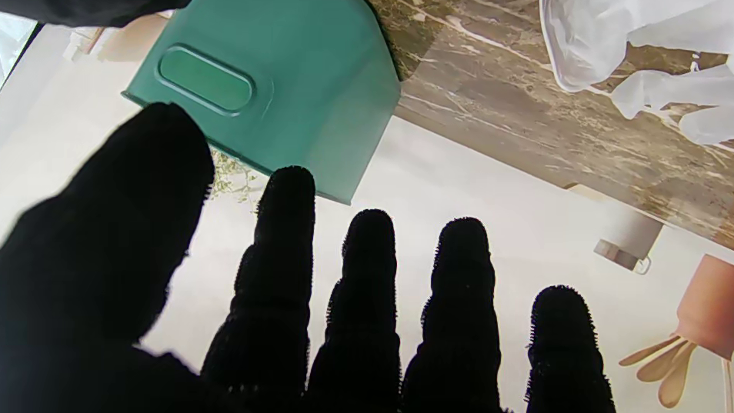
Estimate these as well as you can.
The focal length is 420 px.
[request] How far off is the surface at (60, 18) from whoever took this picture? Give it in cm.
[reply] About 14.6 cm
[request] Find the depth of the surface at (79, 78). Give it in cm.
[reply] About 89.5 cm
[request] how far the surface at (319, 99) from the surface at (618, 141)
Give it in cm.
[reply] About 22.6 cm
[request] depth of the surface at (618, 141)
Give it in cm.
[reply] About 33.2 cm
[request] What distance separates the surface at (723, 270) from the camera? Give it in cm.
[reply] About 51.4 cm
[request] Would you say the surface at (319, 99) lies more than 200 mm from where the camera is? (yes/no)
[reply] Yes
